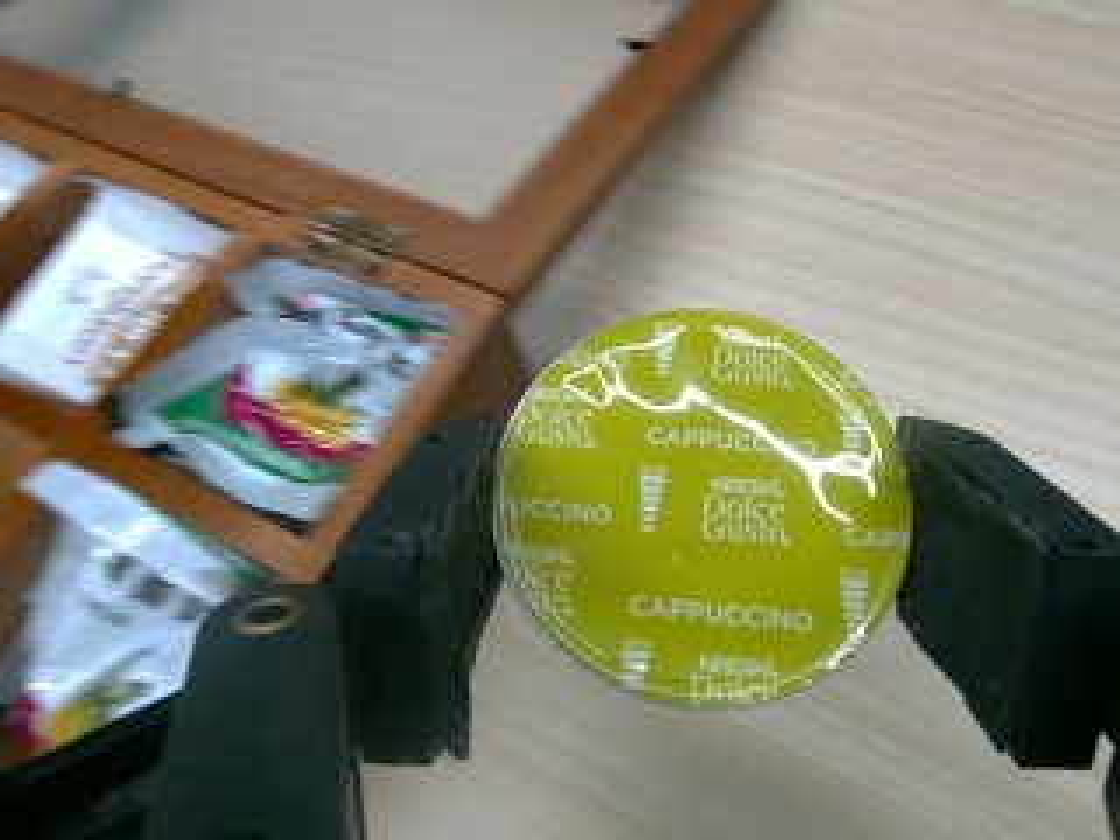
Toward which side of the frame must the lid seen at (705, 505) be moved to get to the brass hinge seen at (348, 236)? Say left or right.
left
In the camera image, is the brass hinge seen at (348, 236) up or down from the lid seen at (705, 505)?
up
Is a finger opening of 7 centimetres wide enough for the lid seen at (705, 505)? Yes or no?
yes
Tell me whether the lid seen at (705, 505) has to head closer to the camera or farther from the camera to reach the brass hinge seen at (348, 236).
farther
